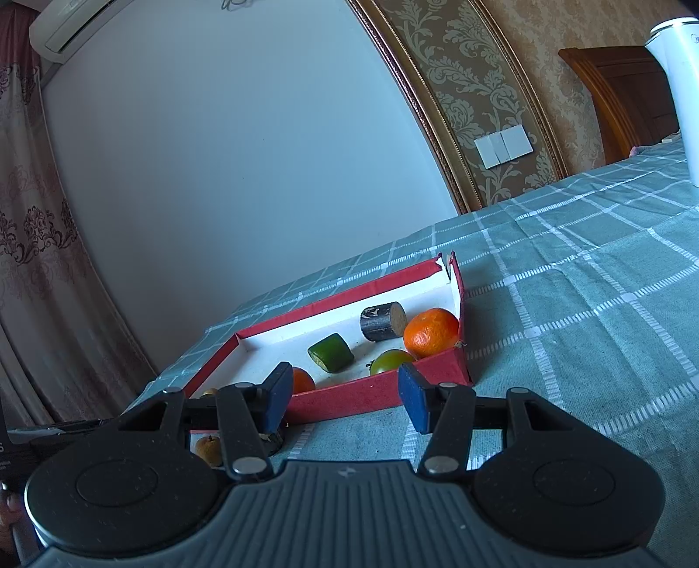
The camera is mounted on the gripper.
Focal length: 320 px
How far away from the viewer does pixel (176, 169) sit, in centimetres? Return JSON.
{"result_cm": 92}

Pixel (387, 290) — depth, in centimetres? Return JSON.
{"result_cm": 39}

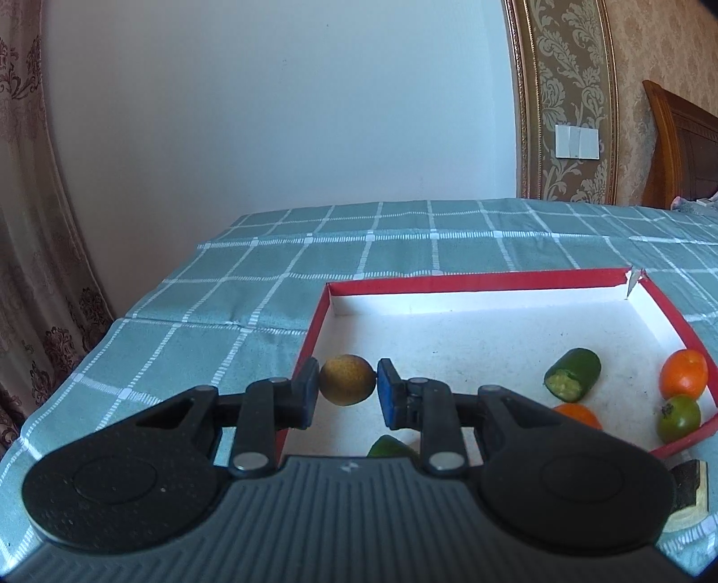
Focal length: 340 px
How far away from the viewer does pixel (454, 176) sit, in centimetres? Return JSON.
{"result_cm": 79}

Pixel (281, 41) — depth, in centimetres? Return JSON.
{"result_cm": 61}

